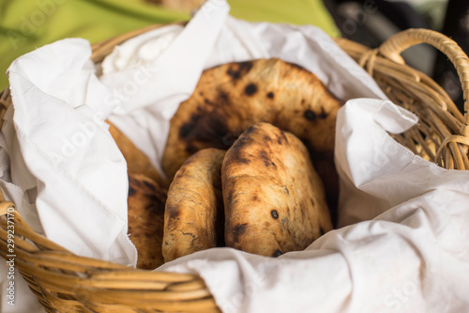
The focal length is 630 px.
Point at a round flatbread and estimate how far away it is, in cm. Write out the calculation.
Position in the image: (249, 107)
Endpoints: (172, 124), (331, 94)
Apparent size = sqrt((331 - 172)**2 + (124 - 94)**2) = 162 px
Real size ~ 16.0 cm
Depth = focal length * real size / apparent size = 630 * 16.0 / 162 = 62.2 cm
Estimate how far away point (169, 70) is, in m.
0.613
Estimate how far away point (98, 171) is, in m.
0.495
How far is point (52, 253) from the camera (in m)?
0.431
